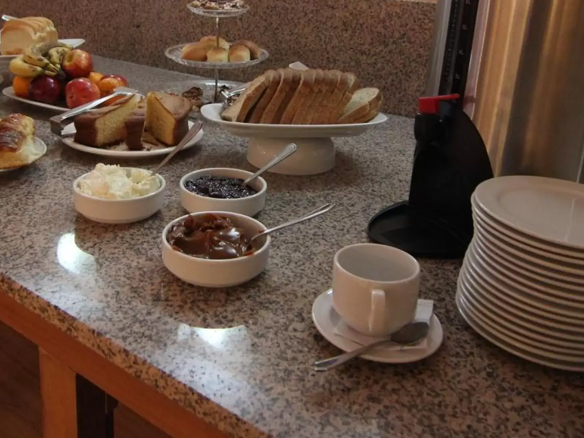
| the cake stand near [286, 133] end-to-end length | 0.287m |
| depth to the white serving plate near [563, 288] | 0.631m |
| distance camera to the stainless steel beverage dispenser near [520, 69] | 0.819m |
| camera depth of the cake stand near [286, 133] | 1.062m |
